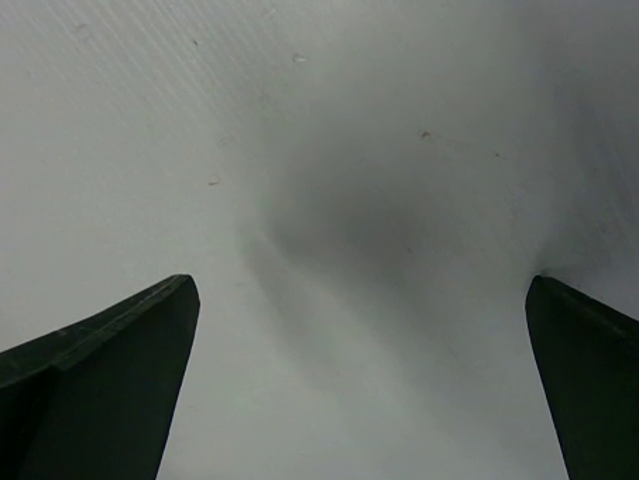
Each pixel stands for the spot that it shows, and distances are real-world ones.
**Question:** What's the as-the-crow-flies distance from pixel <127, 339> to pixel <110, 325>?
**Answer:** 0.4 cm

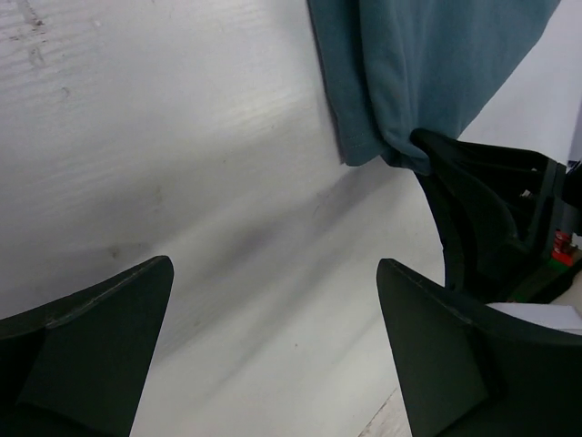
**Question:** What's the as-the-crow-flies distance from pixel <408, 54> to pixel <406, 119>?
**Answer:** 3.7 cm

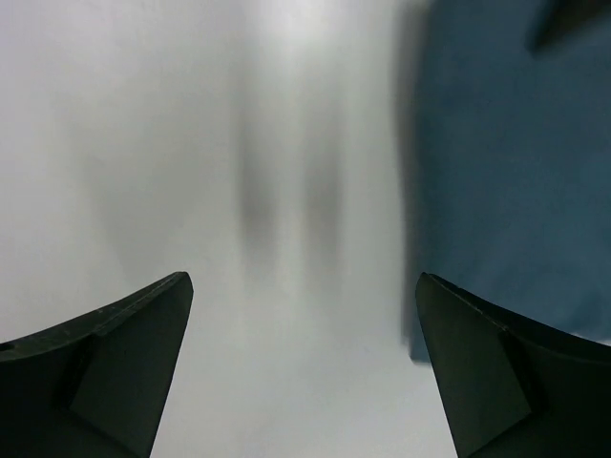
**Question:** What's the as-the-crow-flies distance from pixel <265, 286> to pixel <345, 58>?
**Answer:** 16.2 cm

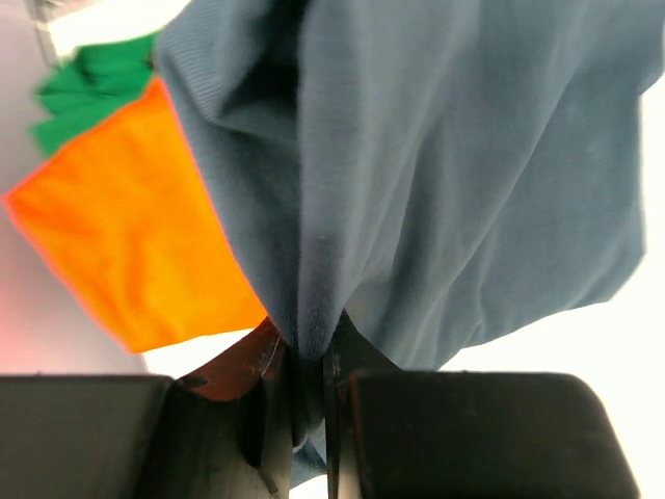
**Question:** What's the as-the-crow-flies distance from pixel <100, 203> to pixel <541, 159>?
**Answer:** 29.0 cm

